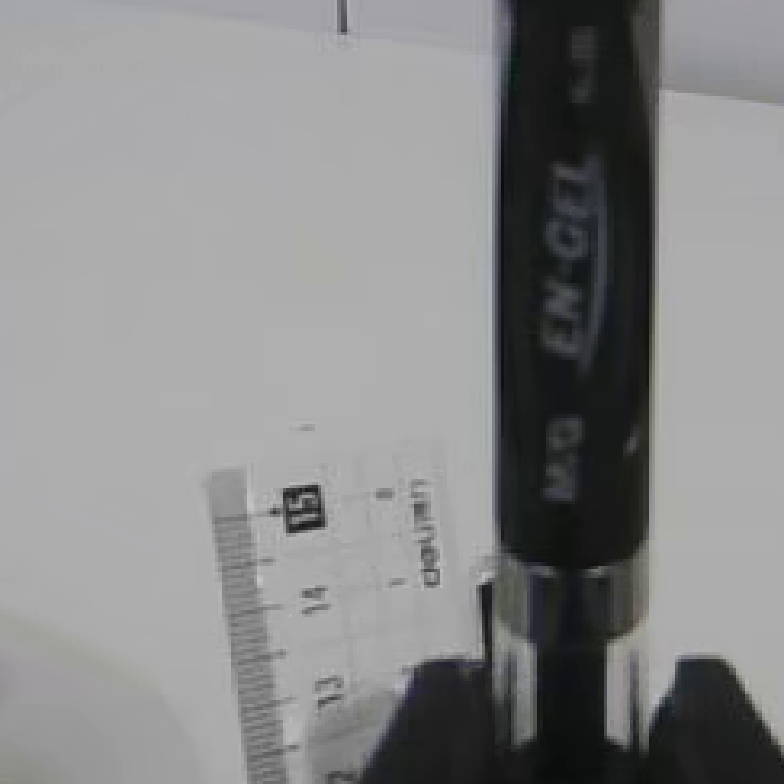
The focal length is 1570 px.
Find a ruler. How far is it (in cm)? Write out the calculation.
Position in the image: (319, 634)
Opposite edges: (232, 663), (468, 629)
Span in pixels = sqrt((468 - 232)^2 + (663 - 629)^2) = 238 px
Real span: about 2.7 cm
Distance = focal length * real span / span in pixels = 1570 * 2.7 / 238 = 17.8 cm
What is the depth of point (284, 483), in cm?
16.8
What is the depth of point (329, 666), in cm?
16.9
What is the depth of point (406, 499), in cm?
17.6
